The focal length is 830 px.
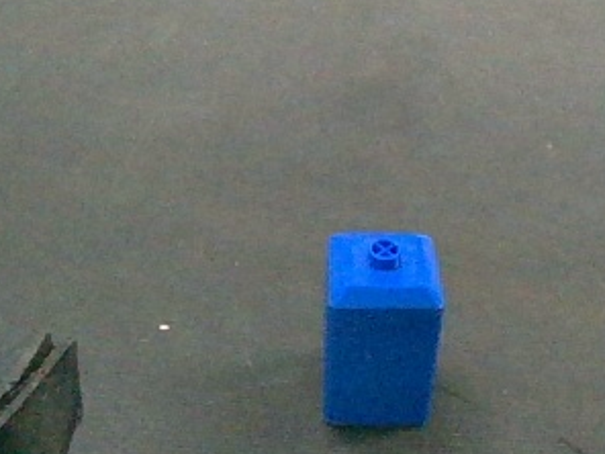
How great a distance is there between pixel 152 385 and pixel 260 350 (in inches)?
2.03

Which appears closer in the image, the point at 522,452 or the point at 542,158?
the point at 522,452

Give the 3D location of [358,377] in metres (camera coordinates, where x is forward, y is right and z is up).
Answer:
(0.339, 0.023, -0.060)

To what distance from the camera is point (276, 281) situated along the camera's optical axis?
43.5 centimetres

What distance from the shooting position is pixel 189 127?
0.572 meters

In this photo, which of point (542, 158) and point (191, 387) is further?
point (542, 158)

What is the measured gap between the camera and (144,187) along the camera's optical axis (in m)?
0.508

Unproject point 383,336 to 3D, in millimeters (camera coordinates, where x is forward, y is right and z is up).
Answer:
(326, 32, -42)

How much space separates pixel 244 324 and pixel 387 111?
24.7cm

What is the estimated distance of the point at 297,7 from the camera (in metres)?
0.768

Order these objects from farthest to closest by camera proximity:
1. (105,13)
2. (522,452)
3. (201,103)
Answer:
(105,13) → (201,103) → (522,452)

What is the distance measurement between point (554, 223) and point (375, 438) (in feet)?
0.647

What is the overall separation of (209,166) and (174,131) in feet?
0.173

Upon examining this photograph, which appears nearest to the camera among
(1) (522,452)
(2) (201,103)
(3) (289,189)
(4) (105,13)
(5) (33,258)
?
(1) (522,452)

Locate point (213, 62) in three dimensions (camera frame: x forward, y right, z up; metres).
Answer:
(0.661, -0.072, 0.134)

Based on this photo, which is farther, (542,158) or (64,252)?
(542,158)

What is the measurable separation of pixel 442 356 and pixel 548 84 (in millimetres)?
332

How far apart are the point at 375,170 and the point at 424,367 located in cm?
21.2

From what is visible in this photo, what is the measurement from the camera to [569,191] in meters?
0.511

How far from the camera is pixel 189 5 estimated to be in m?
0.768

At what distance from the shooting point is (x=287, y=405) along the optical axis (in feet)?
1.202

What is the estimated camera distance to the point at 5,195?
0.501m

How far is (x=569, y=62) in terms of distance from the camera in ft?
2.239
